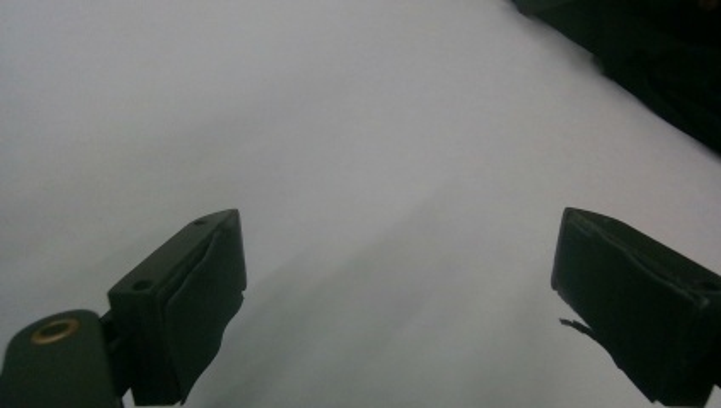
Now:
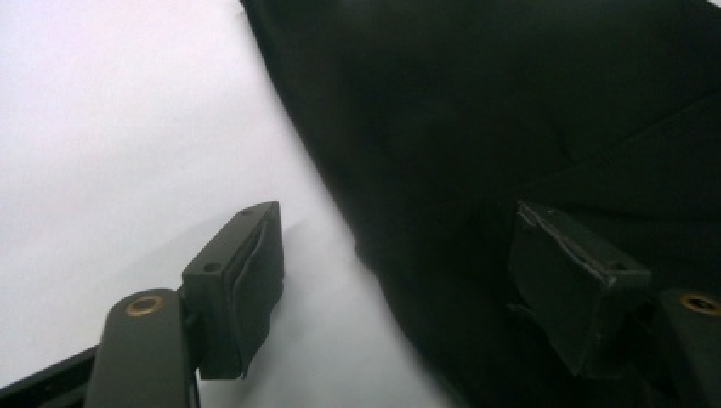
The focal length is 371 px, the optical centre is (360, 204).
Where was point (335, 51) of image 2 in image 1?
out of view
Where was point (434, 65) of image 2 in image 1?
out of view
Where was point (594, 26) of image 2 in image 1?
out of view
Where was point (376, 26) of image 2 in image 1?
out of view
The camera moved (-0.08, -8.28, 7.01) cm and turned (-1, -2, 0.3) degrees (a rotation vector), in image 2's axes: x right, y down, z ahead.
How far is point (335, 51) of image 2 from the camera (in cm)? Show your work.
Match in image 1: out of view, so can't triangulate
Depth ≈ 13.7 cm
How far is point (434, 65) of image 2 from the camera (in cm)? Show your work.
Match in image 1: out of view, so can't triangulate
Depth ≈ 15.1 cm
